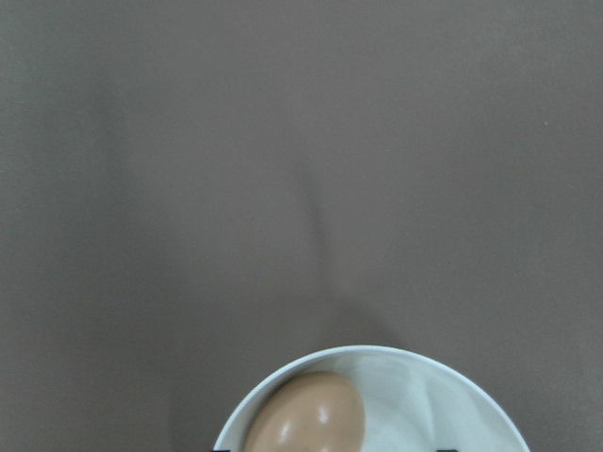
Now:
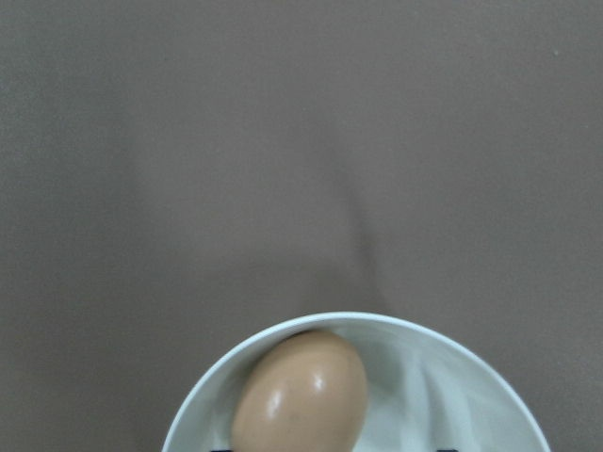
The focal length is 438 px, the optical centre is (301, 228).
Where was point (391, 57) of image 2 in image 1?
[403, 121]
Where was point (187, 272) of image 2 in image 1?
[222, 303]
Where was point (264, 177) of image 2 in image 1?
[291, 221]
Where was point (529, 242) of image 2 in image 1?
[521, 283]
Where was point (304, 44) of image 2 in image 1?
[328, 107]
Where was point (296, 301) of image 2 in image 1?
[318, 331]
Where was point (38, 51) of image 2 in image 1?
[93, 105]
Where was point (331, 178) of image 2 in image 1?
[350, 223]
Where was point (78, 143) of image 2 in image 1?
[128, 187]
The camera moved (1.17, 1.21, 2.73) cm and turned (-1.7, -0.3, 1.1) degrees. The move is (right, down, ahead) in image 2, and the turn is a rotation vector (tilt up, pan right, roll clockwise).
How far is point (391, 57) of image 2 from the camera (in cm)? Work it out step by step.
Match in image 1: (403, 121)
Lens distortion: small
With the camera's turn undone = (403, 121) rotated by (1.7, 0.3, -1.1) degrees = (404, 105)
Shift in y = 105 - 57 = 48 px
Pixels from centre = 105 - 228 = -123 px
Depth = (focal length * move down - pixels from centre * move ahead) / shift = (438 * 1.21 - (-123) * 2.73) / 48 = (529.98 - (-335.79)) / 48 = 865.77 / 48 = 18.0 cm
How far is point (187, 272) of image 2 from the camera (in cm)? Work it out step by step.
Match in image 1: (222, 303)
Lens distortion: small
With the camera's turn undone = (222, 303) rotated by (1.7, 0.3, -1.1) degrees = (226, 291)
Shift in x = 226 - 187 = 39 px
Pixels from centre = 226 - 301 = -75 px
Depth = (focal length * move right - pixels from centre * move ahead) / shift = (438 * 1.17 - (-75) * 2.73) / 39 = (512.46 - (-204.75)) / 39 = 717.21 / 39 = 18.4 cm
